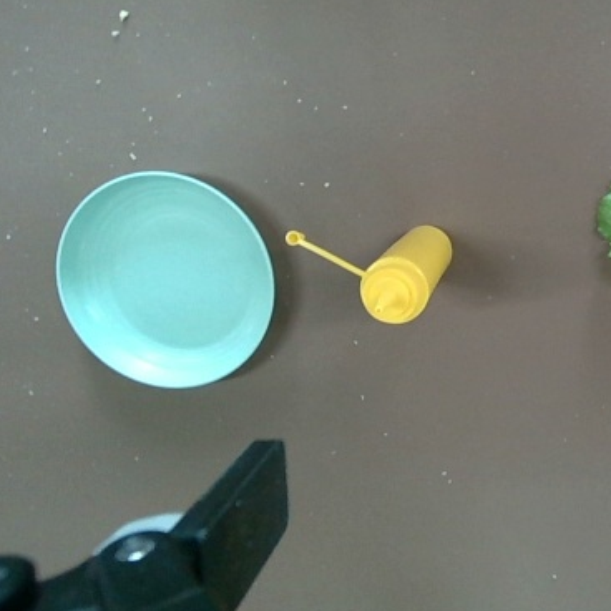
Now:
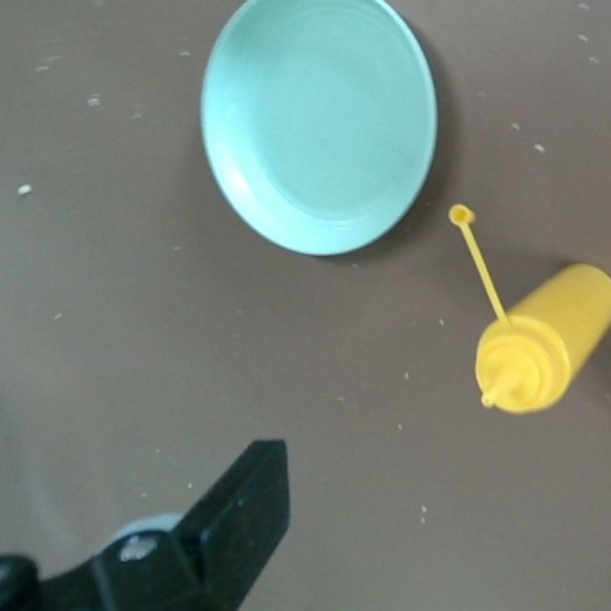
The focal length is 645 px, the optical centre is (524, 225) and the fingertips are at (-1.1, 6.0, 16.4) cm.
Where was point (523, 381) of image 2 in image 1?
[397, 294]
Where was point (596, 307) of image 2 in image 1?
[431, 243]
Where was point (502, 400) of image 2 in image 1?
[390, 313]
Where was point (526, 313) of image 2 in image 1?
[380, 259]
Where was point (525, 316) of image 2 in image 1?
[380, 260]
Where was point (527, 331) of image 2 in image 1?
[384, 266]
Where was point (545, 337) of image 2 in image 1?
[398, 264]
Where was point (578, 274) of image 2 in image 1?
[408, 235]
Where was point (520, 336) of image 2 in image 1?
[381, 270]
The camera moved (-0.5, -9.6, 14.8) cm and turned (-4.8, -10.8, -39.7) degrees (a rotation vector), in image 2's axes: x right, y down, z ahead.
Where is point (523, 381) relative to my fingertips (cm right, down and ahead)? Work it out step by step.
Match in image 1: (397, 294)
Lens distortion: small
Without the rotation = (397, 294) rotated by (4.8, 10.8, 39.7) degrees = (515, 188)
Disparity in y = 188 - 381 = -193 px
Pixels from centre = 188 - 225 = -37 px
Depth = (focal length * move down - pixels from centre * move ahead) / disparity = (645 * (-9.6) - (-37) * 14.8) / (-193) = (-6192 - (-547.6)) / (-193) = -5644.4 / (-193) = 29.2 cm
Right of the camera = (x - centre x) * depth / focal length = (523 - 524) * 29.2 / 645 = 0.0 cm
Down from the camera = (y - centre y) * depth / focal length = (381 - 225) * 29.2 / 645 = 7.1 cm
Offset = (right, down, depth) - fingertips = (0.0, 7.1, 29.2) - (-1.1, 6.0, 16.4) = (1.1, 1.1, 12.8) cm
Is that point where the fingertips would close? no
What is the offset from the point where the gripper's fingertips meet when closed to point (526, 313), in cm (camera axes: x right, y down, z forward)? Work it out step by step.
Match in image 1: (380, 259)
Lens distortion: small
Without the rotation = (380, 259) rotated by (4.8, 10.8, 39.7) degrees = (523, 151)
Disparity in y = 151 - 313 = -162 px
Pixels from centre = 151 - 225 = -74 px
Depth = (focal length * move down - pixels from centre * move ahead) / disparity = (645 * (-9.6) - (-74) * 14.8) / (-162) = (-6192 - (-1095.2)) / (-162) = -5096.8 / (-162) = 31.5 cm
Right of the camera = (x - centre x) * depth / focal length = (526 - 524) * 31.5 / 645 = 0.1 cm
Down from the camera = (y - centre y) * depth / focal length = (313 - 225) * 31.5 / 645 = 4.3 cm
Offset = (right, down, depth) - fingertips = (0.1, 4.3, 31.5) - (-1.1, 6.0, 16.4) = (1.2, -1.7, 15.1) cm
Is that point where the fingertips would close? no
